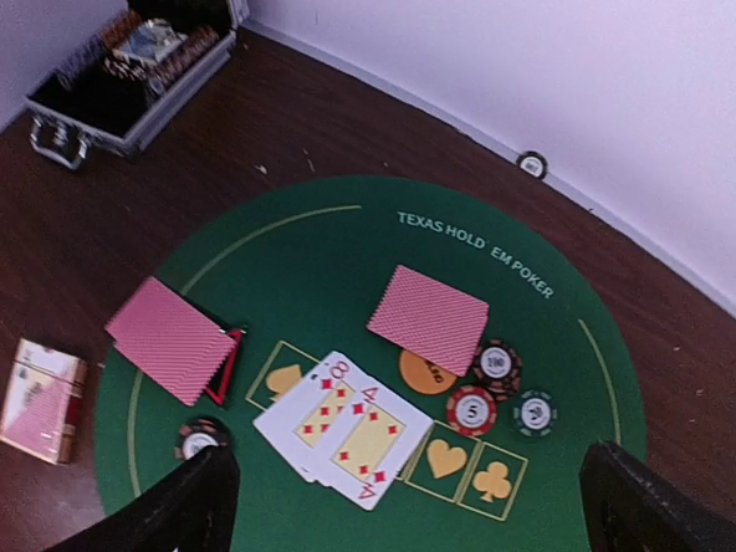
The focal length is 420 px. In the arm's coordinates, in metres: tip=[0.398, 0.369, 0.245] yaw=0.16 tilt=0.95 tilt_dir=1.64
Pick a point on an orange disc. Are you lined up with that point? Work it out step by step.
Orange disc: pixel (427, 378)
Spot straight below the gripper: (374, 475)
Error right in the picture ~ 0.041 m
Error up in the picture ~ 0.077 m
Picture right, in the arm's axes = (cos(yaw), sin(yaw)) = (cos(0.16), sin(0.16)) = (0.987, 0.159)
Picture up, in the arm's axes = (-sin(yaw), cos(yaw)) = (-0.159, 0.987)
Move = error right * picture right + error up * picture up = 0.041 * (0.987, 0.159) + 0.077 * (-0.159, 0.987) = (0.028, 0.083) m
Goal = tip + move = (0.398, 0.369) + (0.028, 0.083) = (0.426, 0.452) m
Distance to move = sqrt(0.028**2 + 0.083**2) = 0.088 m
Lined up (within 0.02 m)? 0.088 >= 0.02, so no
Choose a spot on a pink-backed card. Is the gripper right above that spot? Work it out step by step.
Pink-backed card: pixel (427, 316)
Spot straight below the gripper: (374, 475)
Error right in the picture ~ 0.042 m
Error up in the picture ~ 0.130 m
Picture right, in the arm's axes = (cos(yaw), sin(yaw)) = (cos(0.16), sin(0.16)) = (0.987, 0.159)
Picture up, in the arm's axes = (-sin(yaw), cos(yaw)) = (-0.159, 0.987)
Move = error right * picture right + error up * picture up = 0.042 * (0.987, 0.159) + 0.130 * (-0.159, 0.987) = (0.021, 0.135) m
Goal = tip + move = (0.398, 0.369) + (0.021, 0.135) = (0.419, 0.504) m
Distance to move = sqrt(0.021**2 + 0.135**2) = 0.137 m
Lined up (within 0.02 m)? 0.137 >= 0.02, so no
